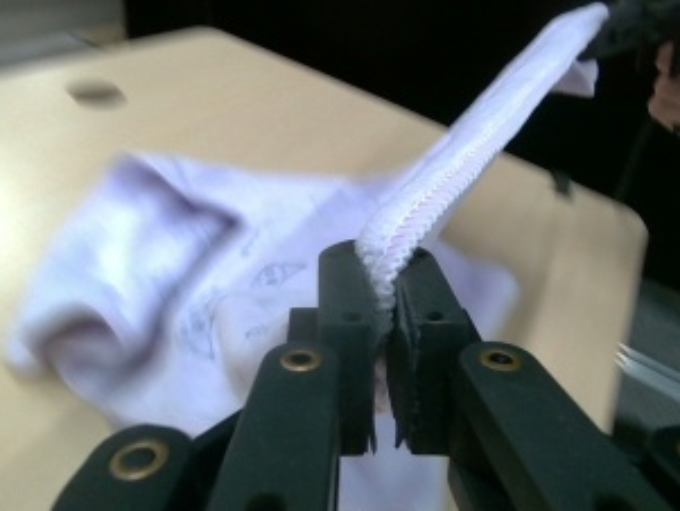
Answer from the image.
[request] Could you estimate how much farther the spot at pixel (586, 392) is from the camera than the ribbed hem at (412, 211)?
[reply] 8.1 inches
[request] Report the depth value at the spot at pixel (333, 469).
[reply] 2.1 inches
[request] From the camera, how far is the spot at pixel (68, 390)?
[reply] 9.6 inches
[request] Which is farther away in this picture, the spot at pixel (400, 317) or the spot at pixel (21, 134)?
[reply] the spot at pixel (21, 134)
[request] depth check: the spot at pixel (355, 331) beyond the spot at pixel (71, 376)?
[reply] no
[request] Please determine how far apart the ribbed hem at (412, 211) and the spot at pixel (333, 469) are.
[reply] 2.8 inches
